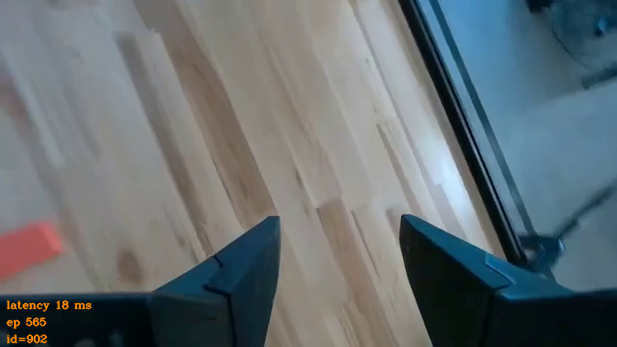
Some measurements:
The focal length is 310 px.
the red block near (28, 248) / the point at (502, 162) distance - 222.6 cm
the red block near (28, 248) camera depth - 25.0 cm
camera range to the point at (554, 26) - 245.3 cm
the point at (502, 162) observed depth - 196.1 cm
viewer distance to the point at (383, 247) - 40.9 cm
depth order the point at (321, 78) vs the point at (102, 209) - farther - the point at (321, 78)
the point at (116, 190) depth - 29.5 cm
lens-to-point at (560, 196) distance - 216.0 cm
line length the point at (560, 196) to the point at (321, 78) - 245.9 cm
